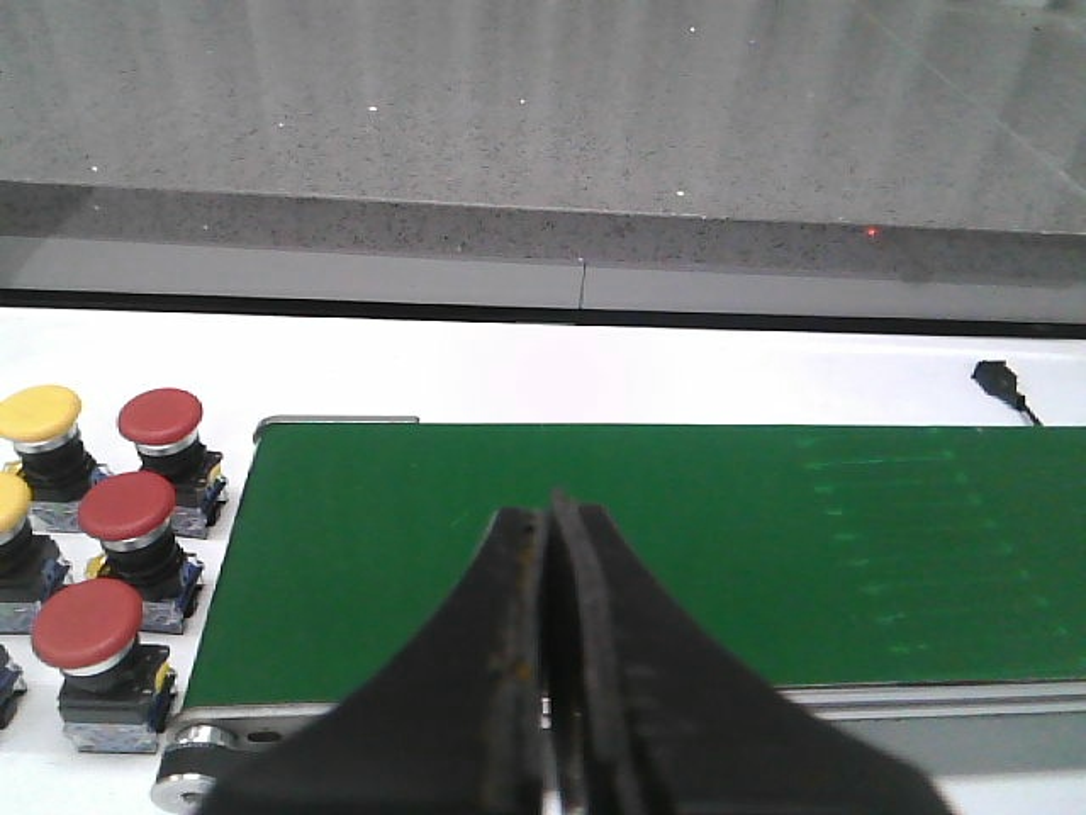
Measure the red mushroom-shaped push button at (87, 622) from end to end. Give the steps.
True span: about 3.5 cm
Edges: (87, 581), (87, 673)
Apparent span = 673 - 581 = 92 px
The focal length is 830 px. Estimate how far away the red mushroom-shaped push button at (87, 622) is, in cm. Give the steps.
Depth = focal length * true span / apparent span = 830 * 3.5 / 92 = 31.6 cm
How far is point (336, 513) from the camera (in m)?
0.37
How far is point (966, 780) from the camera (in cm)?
37.0
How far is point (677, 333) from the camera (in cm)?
61.8
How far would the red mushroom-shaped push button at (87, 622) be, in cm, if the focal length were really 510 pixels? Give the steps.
Depth = focal length * true span / apparent span = 510 * 3.5 / 92 = 19.4 cm
